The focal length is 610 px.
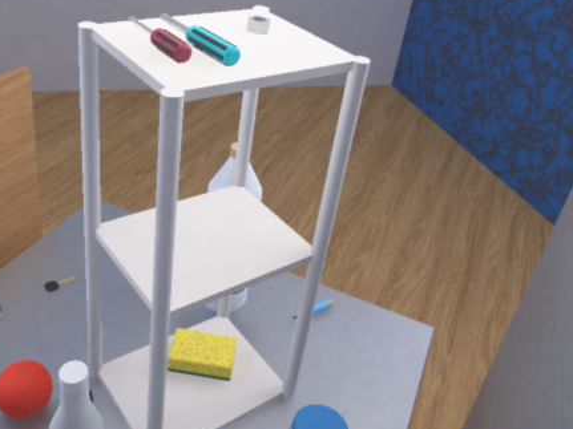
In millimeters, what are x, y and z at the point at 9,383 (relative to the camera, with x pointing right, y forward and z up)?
(-373, 825, -227)

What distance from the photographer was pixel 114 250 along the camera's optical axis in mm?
752

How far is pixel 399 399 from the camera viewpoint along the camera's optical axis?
0.996 m

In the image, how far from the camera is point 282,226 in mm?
845

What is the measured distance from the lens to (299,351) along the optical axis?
90.1cm

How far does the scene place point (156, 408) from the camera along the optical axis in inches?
29.52

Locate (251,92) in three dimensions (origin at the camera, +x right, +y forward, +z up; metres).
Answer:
(-0.047, 0.821, 0.167)

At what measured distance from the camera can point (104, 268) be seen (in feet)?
3.713

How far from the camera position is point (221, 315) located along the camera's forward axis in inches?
41.71

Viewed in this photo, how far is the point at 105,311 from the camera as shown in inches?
41.23

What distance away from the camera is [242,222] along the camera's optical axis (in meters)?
0.839

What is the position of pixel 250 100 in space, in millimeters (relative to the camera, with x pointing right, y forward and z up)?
(-50, 828, 157)
